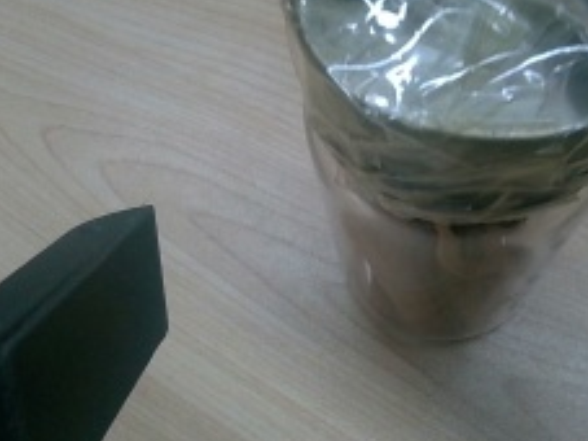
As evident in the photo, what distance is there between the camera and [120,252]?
3.25 inches

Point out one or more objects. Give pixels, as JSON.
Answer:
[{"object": "wrapped jar", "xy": [477, 112]}]

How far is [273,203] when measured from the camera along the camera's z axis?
0.594ft

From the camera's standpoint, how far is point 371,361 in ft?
0.510

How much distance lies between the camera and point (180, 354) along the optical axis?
16.7 centimetres

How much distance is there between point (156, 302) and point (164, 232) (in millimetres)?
93

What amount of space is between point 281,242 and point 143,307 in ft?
0.289

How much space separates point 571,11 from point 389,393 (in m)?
0.111

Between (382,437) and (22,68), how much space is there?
18.5 cm

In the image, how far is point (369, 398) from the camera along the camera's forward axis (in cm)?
15.2

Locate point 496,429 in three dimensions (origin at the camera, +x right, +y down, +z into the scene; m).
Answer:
(0.052, 0.054, 0.142)

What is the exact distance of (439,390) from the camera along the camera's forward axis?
149 mm

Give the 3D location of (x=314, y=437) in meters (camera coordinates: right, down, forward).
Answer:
(0.006, 0.056, 0.151)

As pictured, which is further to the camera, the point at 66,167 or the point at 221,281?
the point at 66,167

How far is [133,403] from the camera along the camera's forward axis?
16.3 centimetres

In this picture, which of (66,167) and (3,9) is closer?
(66,167)

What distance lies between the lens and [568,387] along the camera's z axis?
14.3cm

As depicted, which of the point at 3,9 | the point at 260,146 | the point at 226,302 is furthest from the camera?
the point at 3,9
